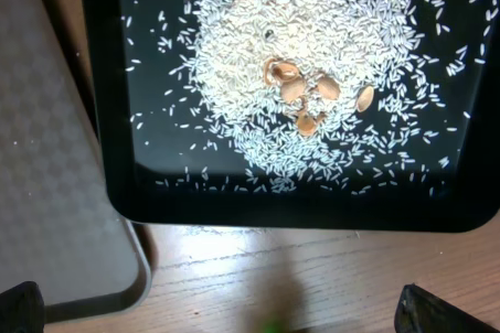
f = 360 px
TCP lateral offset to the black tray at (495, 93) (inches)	7.4 to the right
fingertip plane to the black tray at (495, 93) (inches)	6.8
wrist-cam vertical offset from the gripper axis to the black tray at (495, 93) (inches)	1.1 up
